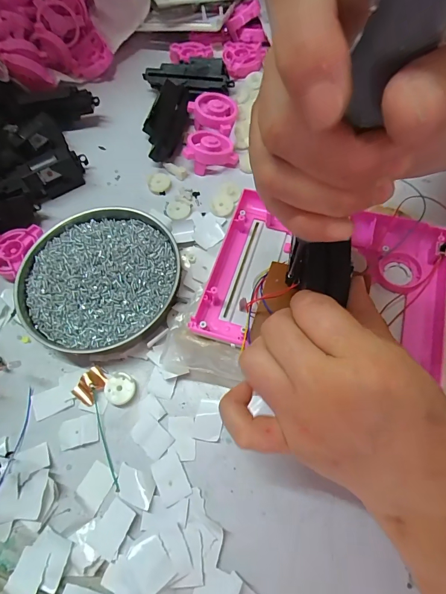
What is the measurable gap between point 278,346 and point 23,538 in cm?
21.5

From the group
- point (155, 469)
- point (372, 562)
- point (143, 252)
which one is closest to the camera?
point (372, 562)

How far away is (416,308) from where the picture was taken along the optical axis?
0.243m

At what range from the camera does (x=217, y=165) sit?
0.360 m

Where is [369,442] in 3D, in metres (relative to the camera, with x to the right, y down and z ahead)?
(0.068, 0.067, 0.158)

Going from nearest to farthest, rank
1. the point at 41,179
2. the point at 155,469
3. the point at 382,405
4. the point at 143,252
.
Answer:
the point at 382,405, the point at 155,469, the point at 143,252, the point at 41,179

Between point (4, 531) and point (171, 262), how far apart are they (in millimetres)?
219

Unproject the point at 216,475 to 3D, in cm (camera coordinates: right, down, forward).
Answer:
(-0.5, 12.3, 23.4)

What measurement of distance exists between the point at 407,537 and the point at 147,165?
37.1cm

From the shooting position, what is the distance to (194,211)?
0.336 meters

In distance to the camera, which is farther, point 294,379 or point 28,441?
point 28,441

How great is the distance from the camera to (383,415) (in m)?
0.152

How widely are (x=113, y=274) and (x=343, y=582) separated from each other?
0.874ft

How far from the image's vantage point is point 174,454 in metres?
0.240

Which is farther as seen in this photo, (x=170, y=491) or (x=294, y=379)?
(x=170, y=491)

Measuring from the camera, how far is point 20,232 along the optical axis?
1.054ft

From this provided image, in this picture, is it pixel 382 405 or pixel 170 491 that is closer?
pixel 382 405

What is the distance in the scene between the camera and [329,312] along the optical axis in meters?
0.163

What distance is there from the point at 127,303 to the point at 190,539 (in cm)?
17.4

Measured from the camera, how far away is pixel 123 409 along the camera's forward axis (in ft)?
0.840

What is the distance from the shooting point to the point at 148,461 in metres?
0.240

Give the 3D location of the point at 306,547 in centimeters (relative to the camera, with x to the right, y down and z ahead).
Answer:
(5.1, 15.4, 20.9)

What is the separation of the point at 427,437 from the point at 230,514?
13.7 centimetres
